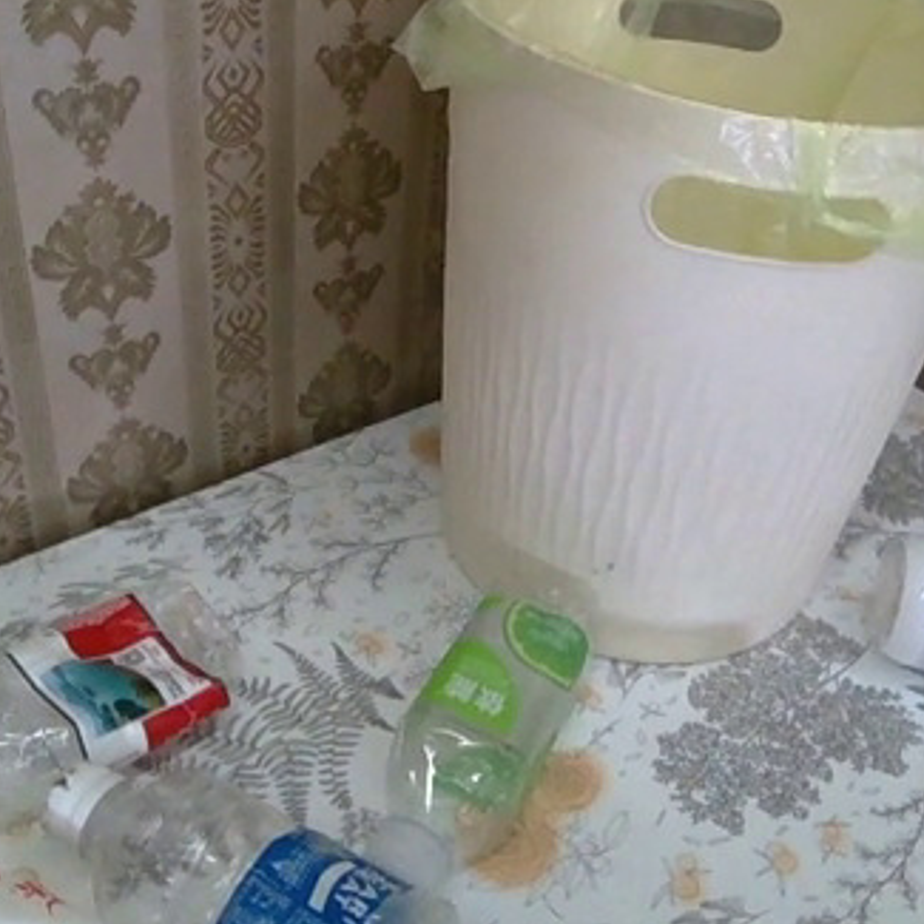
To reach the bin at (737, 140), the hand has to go right.
